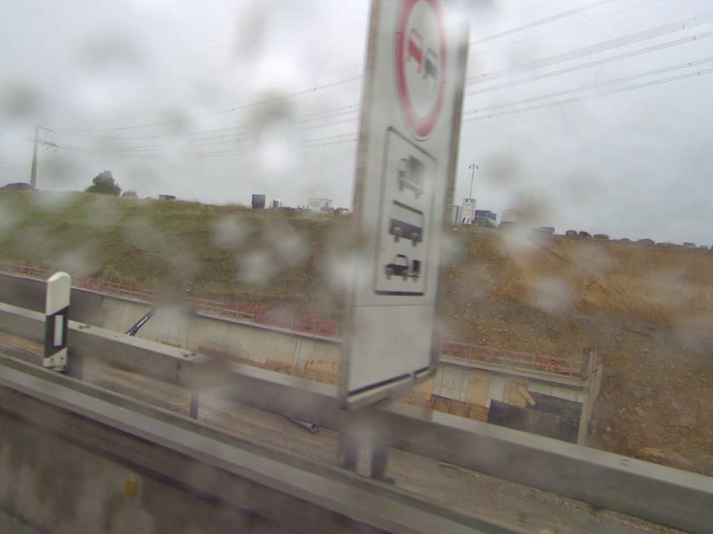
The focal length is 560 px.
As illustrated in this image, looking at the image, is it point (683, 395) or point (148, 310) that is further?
point (148, 310)

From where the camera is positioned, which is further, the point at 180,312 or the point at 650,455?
the point at 180,312

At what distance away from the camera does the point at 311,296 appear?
48.4 meters

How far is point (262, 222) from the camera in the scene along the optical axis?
64.5 metres

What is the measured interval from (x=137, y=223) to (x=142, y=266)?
1534 cm

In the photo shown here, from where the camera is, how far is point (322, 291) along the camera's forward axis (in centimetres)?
4905

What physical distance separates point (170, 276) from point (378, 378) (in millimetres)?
29151

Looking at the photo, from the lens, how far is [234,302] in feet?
166

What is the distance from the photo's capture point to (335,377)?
4085 cm

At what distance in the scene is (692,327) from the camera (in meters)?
47.9

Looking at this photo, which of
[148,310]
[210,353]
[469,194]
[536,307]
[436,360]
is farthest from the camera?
[148,310]

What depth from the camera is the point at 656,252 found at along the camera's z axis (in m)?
54.7

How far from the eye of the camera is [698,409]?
137 feet

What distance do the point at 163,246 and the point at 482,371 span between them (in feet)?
142

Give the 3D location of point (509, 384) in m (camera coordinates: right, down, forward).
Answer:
(9.17, 6.92, 35.46)

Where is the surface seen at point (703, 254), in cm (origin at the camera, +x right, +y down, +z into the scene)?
(3013, -108, 5341)

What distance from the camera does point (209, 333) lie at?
1872 inches

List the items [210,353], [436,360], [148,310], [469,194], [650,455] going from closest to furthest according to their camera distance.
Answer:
[469,194]
[436,360]
[650,455]
[210,353]
[148,310]

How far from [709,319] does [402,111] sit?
53.7 m

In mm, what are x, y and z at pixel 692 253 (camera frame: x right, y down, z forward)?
(29455, -1152, 53725)

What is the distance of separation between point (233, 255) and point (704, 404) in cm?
4200

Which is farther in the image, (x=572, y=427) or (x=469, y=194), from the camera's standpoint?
(x=572, y=427)

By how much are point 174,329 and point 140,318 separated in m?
5.23
